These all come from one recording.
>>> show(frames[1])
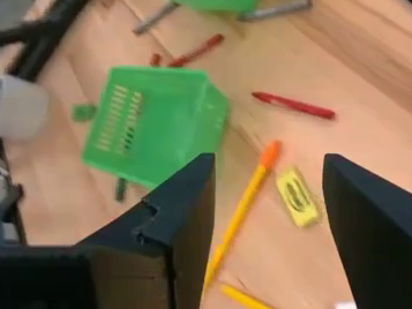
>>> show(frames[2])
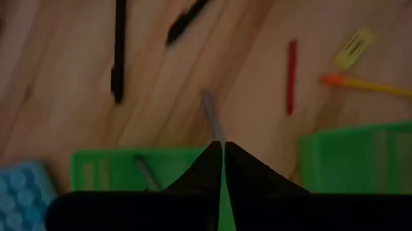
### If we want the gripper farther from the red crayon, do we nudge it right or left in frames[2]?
left

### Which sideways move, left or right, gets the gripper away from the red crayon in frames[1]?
left

